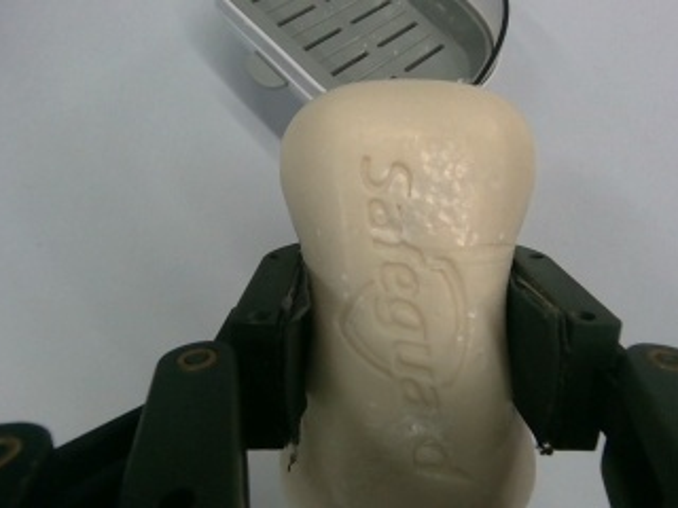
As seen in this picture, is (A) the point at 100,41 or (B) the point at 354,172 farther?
(A) the point at 100,41

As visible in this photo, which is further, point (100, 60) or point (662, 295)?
point (100, 60)

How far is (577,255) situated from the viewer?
0.201 metres

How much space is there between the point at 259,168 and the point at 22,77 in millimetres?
135

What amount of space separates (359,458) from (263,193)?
16.1 cm

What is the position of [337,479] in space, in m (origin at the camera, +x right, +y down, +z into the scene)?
(0.000, 0.039, 0.079)

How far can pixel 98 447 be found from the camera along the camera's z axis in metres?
0.063

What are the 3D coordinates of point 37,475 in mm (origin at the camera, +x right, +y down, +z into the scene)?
(-33, 24, 52)

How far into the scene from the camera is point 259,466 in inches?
7.70

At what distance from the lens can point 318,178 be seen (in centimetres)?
7.3

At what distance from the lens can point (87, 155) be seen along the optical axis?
23.1cm

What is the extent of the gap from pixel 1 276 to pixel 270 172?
0.134m

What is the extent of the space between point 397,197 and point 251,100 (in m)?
0.181

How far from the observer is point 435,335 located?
7.3 cm

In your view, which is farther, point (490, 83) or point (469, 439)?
point (490, 83)

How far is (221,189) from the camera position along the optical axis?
0.727 ft

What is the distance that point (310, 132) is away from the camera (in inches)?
2.95

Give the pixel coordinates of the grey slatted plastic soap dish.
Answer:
[382, 37]
